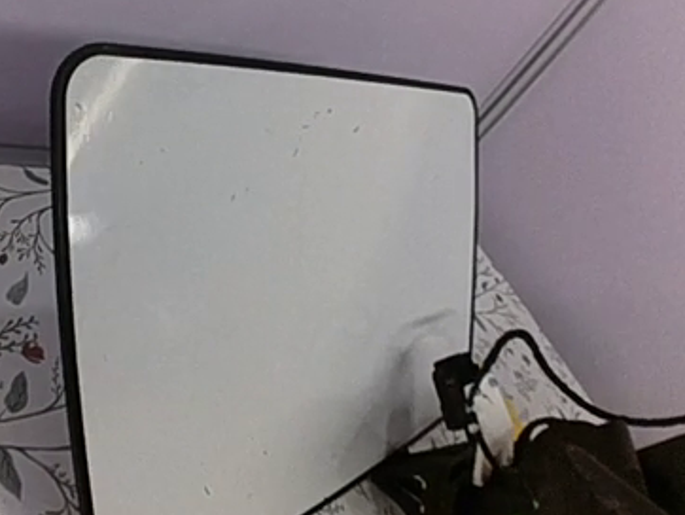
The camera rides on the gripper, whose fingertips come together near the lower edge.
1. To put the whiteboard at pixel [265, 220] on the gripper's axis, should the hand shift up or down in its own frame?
down
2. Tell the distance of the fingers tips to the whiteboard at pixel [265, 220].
0.263 m
